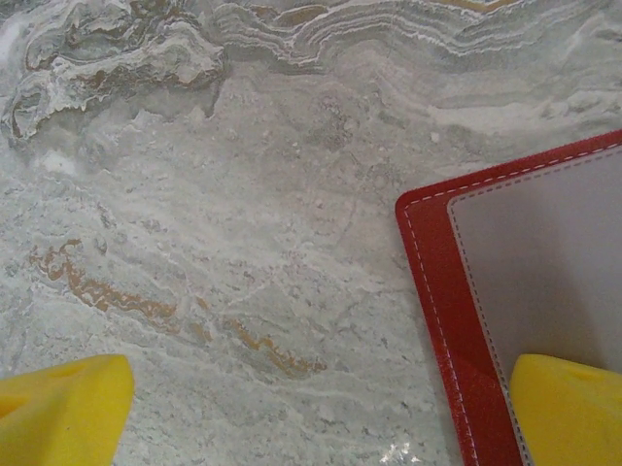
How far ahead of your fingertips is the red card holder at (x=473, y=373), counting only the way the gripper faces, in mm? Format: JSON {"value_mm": 6}
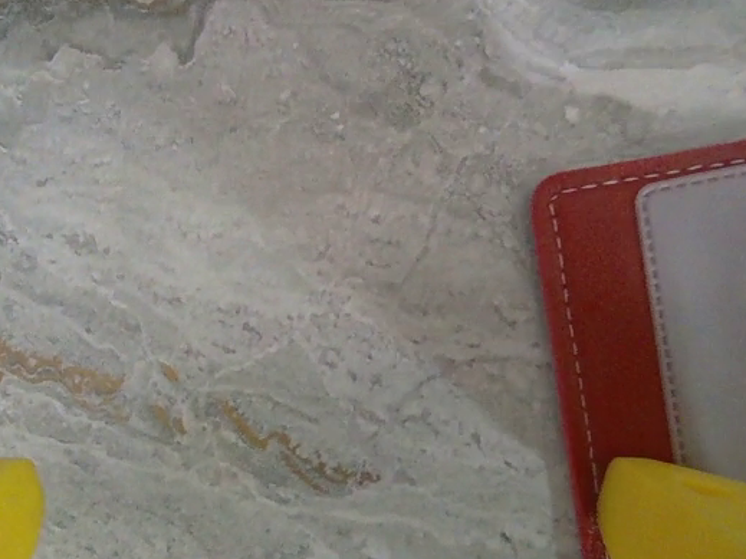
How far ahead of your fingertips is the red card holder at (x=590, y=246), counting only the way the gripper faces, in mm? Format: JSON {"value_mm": 20}
